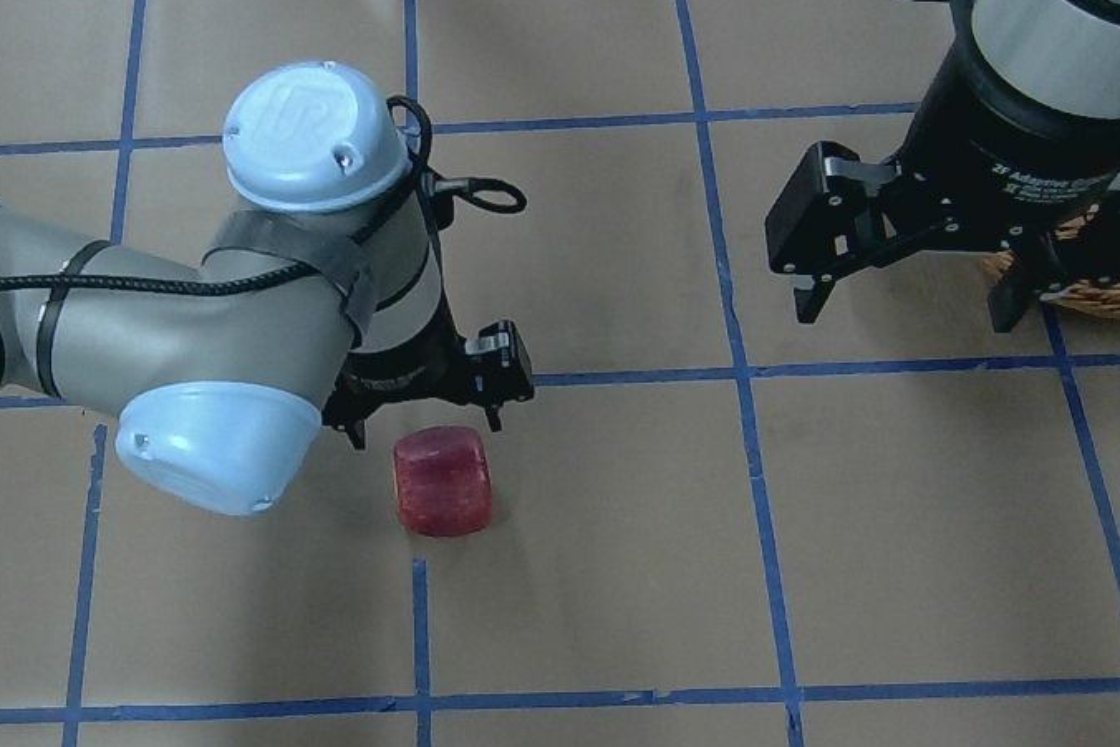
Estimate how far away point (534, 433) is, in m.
0.862
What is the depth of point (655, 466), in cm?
84.5
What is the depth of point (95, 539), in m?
0.848
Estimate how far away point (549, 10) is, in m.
1.029
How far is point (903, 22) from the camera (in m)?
0.997
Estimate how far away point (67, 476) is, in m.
0.868
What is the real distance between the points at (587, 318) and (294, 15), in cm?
39.5
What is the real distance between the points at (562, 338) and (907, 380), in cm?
25.7
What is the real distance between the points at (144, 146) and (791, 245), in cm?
63.9
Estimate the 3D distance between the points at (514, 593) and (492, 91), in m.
0.439
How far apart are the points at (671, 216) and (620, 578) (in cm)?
30.8
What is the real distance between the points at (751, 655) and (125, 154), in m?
0.640
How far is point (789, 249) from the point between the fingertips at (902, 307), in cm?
9.2
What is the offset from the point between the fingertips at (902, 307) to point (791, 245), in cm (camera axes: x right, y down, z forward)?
-7.3, -2.2, -5.5
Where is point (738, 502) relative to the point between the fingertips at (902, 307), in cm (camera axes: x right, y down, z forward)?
0.2, 11.8, 27.2
